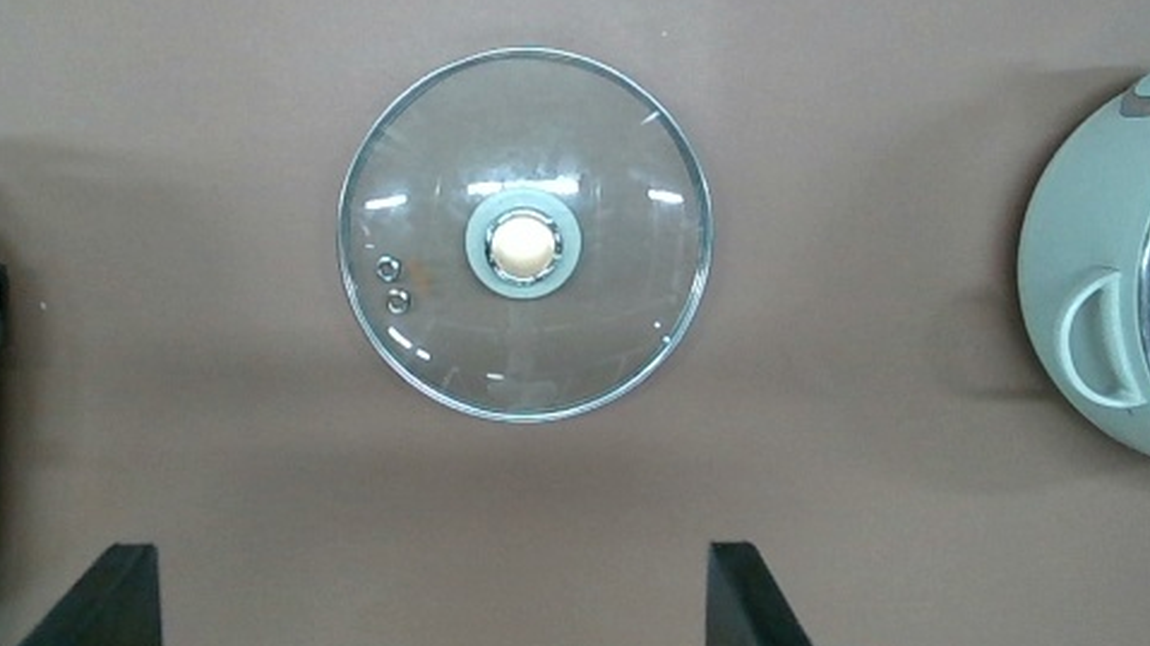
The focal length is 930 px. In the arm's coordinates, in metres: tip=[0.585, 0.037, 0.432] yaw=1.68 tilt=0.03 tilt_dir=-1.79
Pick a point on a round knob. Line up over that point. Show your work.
Round knob: pixel (522, 243)
Spot straight below the gripper: (498, 258)
Error right in the image ≈ 0.015 m
Error up in the image ≈ 0.009 m
Image right, in the arm's axes = (cos(yaw), sin(yaw)) = (cos(1.68), sin(1.68)) = (-0.109, 0.994)
Image up, in the arm's axes = (-sin(yaw), cos(yaw)) = (-0.994, -0.109)
Move = error right × image right + error up × image up = 0.015 × (-0.109, 0.994) + 0.009 × (-0.994, -0.109) = (-0.011, 0.014) m
Target = tip + move = (0.585, 0.037) + (-0.011, 0.014) = (0.574, 0.051) m
Distance to move = √((-0.011)² + 0.014²) = 0.018 m
Lined up before moving (within 0.02 m)? 0.018 < 0.02, so yes
